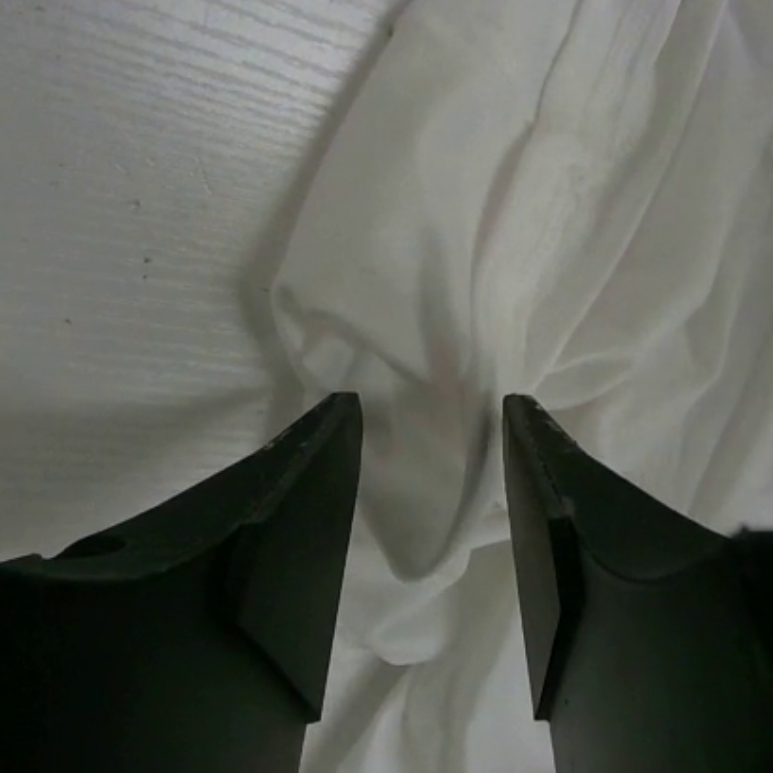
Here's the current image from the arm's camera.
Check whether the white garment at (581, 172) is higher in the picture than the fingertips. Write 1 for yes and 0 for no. 1
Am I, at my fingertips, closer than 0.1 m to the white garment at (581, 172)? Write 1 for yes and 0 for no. 1
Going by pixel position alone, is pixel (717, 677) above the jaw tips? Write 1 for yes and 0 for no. 0
